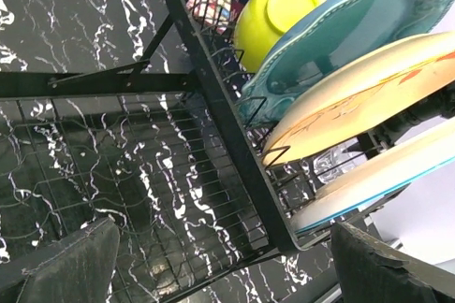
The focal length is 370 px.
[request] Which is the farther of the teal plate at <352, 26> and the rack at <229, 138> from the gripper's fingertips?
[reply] the teal plate
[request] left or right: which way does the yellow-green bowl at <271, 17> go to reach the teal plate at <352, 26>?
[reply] right
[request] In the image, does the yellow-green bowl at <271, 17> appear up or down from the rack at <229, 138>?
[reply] up
